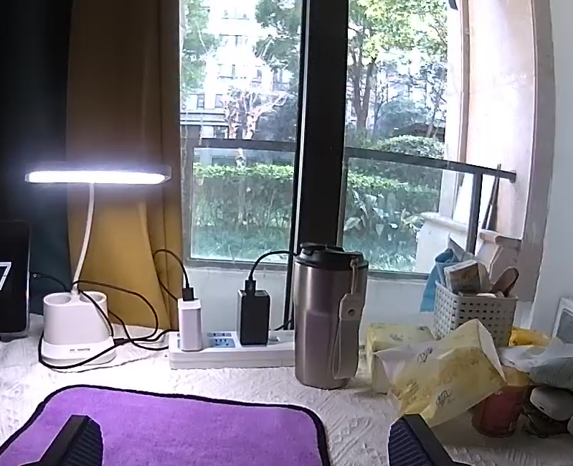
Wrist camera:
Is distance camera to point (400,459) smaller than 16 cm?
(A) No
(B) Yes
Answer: B
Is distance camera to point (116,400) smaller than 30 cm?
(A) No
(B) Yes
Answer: A
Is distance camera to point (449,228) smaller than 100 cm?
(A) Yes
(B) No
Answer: B
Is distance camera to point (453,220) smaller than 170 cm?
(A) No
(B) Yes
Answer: A
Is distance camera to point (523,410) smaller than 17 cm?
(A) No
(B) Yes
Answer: A
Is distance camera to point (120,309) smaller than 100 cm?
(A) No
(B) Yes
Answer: B
